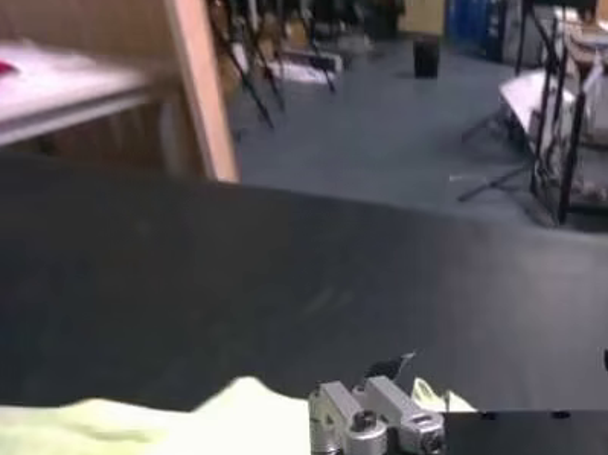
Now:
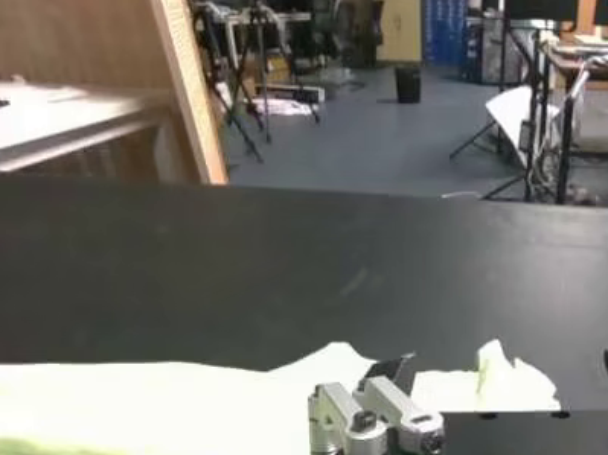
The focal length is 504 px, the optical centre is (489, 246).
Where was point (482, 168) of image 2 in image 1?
[492, 152]
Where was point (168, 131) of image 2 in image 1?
[174, 106]
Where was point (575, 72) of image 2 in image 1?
[589, 65]
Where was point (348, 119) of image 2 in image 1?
[363, 91]
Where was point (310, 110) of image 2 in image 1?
[326, 78]
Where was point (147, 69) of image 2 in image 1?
[157, 38]
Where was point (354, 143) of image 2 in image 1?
[366, 117]
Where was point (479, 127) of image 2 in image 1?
[493, 109]
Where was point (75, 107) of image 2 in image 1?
[80, 77]
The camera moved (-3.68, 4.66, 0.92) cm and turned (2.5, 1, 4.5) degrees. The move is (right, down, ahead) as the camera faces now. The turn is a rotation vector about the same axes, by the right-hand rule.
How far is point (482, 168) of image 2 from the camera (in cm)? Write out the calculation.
In image 1: (492, 152)
Lens distortion: small
Without the rotation = (492, 152) rotated by (-2.5, -1, -4.5) degrees = (477, 175)
Disparity in y = 175 - 168 = 7 px, too small to triangulate
Depth ≈ 325.7 cm
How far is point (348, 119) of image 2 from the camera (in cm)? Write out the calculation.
In image 1: (363, 91)
Lens distortion: small
Without the rotation = (363, 91) rotated by (-2.5, -1, -4.5) degrees = (344, 125)
Disparity in y = 125 - 119 = 6 px, too small to triangulate
Depth ≈ 429.7 cm
